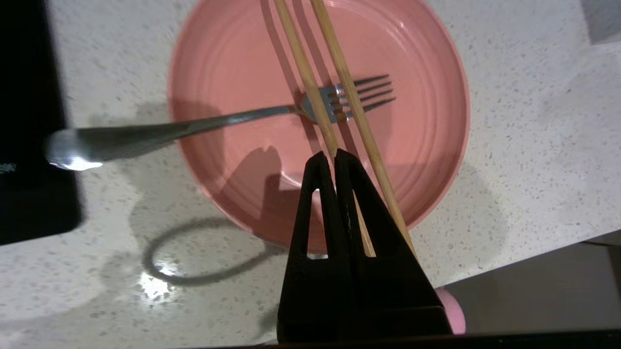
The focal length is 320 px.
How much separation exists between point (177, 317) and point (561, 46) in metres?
0.409

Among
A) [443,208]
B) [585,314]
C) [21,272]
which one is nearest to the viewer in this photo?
[21,272]

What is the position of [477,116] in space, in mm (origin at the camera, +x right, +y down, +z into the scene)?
(148, -53, 274)

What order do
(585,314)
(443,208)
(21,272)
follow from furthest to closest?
(585,314) → (443,208) → (21,272)

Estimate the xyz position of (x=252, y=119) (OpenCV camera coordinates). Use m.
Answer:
(-0.040, -0.041, 0.221)

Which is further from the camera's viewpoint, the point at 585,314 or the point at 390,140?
the point at 585,314

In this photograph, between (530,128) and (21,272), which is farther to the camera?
(530,128)

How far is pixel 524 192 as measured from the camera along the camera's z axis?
0.901 ft

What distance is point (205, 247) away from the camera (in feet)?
0.721

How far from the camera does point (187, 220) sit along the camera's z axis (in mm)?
219

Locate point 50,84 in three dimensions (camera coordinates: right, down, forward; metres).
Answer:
(-0.172, -0.062, 0.209)

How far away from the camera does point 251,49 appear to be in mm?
228

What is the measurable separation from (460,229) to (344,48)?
174 millimetres

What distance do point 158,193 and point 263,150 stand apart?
7.8 cm

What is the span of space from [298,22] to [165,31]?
9.7cm

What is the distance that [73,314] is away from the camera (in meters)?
0.200

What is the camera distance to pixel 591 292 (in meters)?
0.374

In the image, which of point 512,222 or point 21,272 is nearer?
point 21,272

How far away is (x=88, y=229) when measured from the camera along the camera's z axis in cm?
20.6

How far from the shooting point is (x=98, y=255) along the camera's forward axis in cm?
20.6

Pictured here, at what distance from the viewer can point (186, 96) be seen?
20.5cm

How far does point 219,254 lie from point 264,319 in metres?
0.056

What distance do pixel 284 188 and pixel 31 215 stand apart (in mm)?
162
